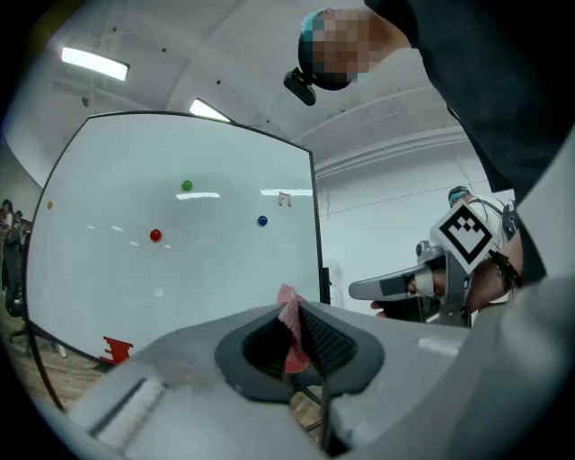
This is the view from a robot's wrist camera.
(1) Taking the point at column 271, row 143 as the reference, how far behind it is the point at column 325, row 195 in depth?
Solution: roughly 5.6 feet
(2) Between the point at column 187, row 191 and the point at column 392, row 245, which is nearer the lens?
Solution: the point at column 187, row 191
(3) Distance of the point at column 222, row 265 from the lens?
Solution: roughly 1.0 feet
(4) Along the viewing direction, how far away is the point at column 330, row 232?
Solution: roughly 6.7 feet
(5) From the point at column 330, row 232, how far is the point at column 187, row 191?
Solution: roughly 6.5 feet
